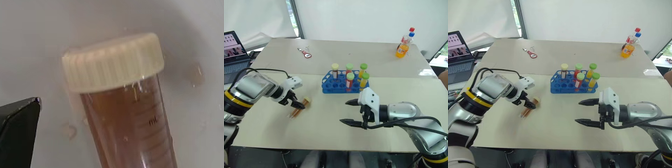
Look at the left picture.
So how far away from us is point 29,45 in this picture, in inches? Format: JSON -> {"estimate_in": 4.4}
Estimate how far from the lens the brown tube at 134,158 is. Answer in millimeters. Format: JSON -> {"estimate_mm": 106}
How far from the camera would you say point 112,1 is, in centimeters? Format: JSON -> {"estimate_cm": 11.5}
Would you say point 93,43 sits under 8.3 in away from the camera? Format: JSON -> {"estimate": true}
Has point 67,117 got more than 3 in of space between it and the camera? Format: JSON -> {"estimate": true}
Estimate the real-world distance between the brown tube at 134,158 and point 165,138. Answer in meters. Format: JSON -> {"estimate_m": 0.015}
